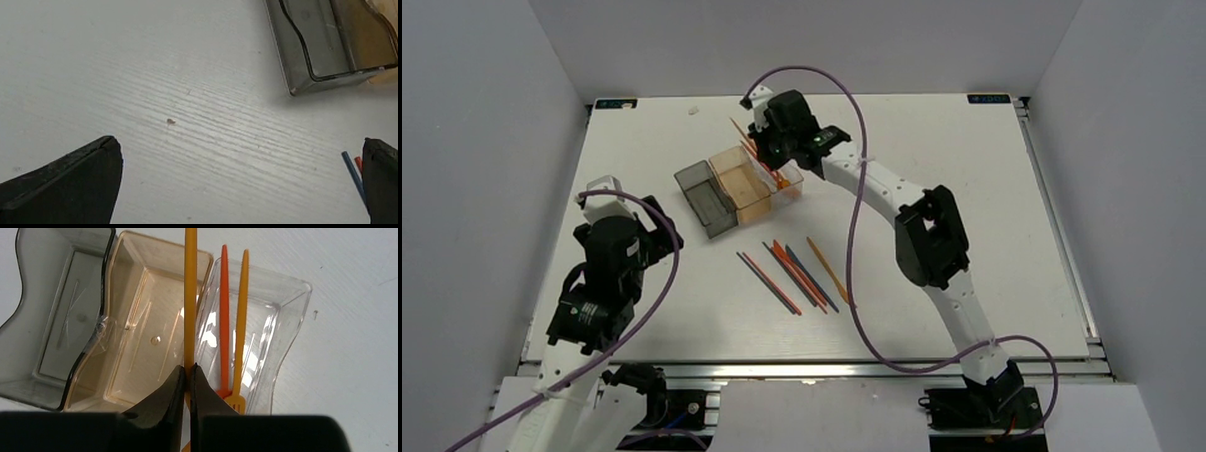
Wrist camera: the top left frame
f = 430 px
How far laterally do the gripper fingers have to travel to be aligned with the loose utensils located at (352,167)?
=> Right 9.1 centimeters.
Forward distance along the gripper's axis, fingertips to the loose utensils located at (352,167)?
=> About 11.7 centimeters.
